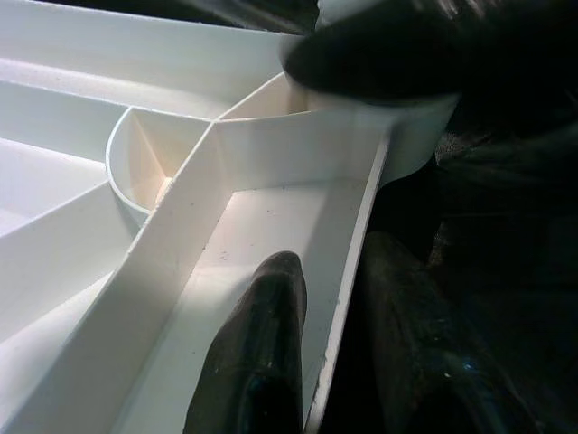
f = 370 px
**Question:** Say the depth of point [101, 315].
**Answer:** Close to 10.1 centimeters.

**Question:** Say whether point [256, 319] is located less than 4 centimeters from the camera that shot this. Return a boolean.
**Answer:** false

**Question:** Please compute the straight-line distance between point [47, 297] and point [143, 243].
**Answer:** It's about 4.9 centimeters.

